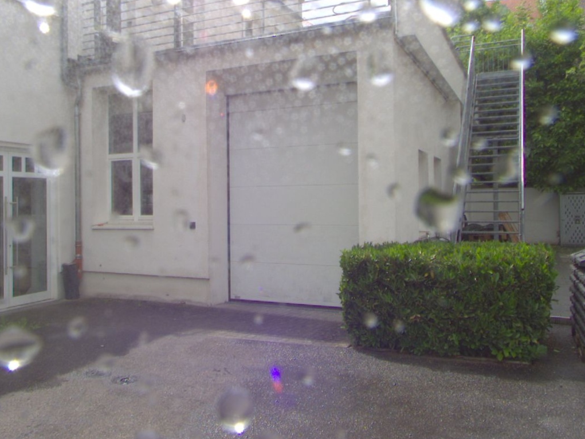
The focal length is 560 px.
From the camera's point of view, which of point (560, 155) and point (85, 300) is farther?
point (560, 155)

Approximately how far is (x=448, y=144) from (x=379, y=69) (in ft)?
18.2

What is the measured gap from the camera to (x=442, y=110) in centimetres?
1210

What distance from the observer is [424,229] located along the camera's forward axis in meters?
10.5

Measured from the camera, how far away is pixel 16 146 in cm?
873

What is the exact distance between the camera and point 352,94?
28.6 feet

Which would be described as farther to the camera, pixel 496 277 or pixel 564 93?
pixel 564 93

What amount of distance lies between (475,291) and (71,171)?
7312 millimetres

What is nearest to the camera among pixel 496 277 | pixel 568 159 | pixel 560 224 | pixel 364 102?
pixel 496 277

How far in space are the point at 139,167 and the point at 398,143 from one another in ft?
15.2

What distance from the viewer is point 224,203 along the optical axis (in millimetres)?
9435

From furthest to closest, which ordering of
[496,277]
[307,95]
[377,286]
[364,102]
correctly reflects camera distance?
1. [307,95]
2. [364,102]
3. [377,286]
4. [496,277]

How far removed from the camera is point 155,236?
367 inches

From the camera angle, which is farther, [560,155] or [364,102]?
[560,155]

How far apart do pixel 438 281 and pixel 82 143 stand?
22.8 feet

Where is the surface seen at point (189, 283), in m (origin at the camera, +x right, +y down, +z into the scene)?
(-1.69, 1.00, 9.10)

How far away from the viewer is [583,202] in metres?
16.6

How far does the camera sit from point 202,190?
8904 millimetres

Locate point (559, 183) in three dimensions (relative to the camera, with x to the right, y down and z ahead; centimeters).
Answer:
(756, -103, 1690)

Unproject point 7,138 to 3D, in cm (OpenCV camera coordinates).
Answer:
(-454, -124, 852)

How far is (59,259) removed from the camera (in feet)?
31.6

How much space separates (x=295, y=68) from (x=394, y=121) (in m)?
1.93

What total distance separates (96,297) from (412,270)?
237 inches
